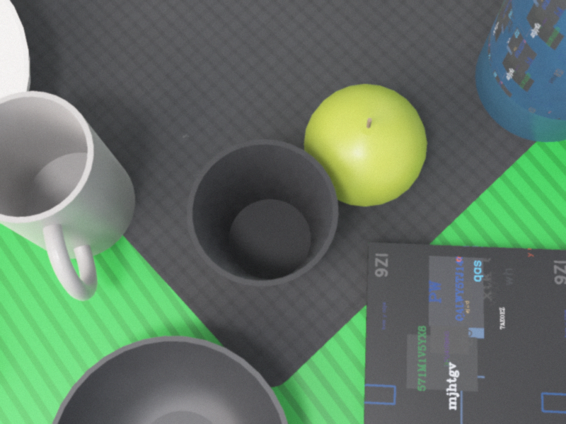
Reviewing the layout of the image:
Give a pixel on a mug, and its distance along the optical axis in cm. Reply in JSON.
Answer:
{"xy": [51, 175], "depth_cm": 51.2}

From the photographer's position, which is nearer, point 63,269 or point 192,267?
point 63,269

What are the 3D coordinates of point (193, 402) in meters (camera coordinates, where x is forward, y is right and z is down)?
(0.476, -0.053, 0.114)

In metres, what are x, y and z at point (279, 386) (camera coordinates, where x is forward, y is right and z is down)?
(0.481, -0.002, 0.106)

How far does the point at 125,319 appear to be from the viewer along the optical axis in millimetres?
494

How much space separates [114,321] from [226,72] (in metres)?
0.18

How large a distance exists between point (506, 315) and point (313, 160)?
0.15 meters

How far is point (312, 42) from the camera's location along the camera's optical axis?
0.53 meters

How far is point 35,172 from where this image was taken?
50.8 centimetres

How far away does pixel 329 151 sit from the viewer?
17.75 inches

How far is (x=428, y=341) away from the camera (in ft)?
1.54

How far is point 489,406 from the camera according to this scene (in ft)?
1.51

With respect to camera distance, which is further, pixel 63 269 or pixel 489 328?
pixel 489 328

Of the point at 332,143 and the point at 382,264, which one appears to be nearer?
the point at 332,143

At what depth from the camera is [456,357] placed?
0.47 m

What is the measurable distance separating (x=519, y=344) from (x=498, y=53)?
170mm

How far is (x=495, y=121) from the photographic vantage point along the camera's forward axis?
51.4 cm

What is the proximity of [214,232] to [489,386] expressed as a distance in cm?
18.4
